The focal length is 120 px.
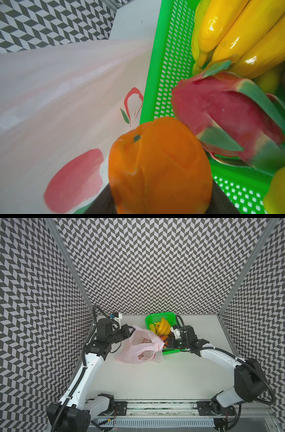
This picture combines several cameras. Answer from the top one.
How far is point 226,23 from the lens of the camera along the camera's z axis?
118 millimetres

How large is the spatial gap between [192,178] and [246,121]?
3.11 inches

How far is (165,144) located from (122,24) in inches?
23.36

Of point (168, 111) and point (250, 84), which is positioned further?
point (168, 111)

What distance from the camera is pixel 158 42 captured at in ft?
0.665

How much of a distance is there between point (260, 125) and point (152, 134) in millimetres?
99

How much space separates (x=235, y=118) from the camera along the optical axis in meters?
0.102

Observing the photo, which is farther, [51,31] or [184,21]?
[51,31]

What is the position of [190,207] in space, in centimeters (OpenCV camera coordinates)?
(2.6, 5.1, 6.0)

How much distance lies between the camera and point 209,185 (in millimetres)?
65

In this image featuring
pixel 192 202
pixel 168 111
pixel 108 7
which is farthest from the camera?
pixel 108 7

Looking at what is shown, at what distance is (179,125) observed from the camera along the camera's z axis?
0.269 ft

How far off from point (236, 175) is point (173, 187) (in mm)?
154

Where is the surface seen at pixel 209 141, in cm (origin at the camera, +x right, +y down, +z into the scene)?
(6.7, 3.2, 11.1)

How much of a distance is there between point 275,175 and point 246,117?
49 mm

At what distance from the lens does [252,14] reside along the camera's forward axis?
4.16 inches

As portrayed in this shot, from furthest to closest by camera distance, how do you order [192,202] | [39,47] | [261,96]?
[39,47] → [261,96] → [192,202]

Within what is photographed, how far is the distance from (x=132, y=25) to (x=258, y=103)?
502mm

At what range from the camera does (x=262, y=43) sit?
0.112 metres

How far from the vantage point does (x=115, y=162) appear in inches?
2.94

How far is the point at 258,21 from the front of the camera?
0.342 feet

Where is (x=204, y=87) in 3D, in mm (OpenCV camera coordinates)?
(69, -20, 125)

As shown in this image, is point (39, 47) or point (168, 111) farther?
point (39, 47)
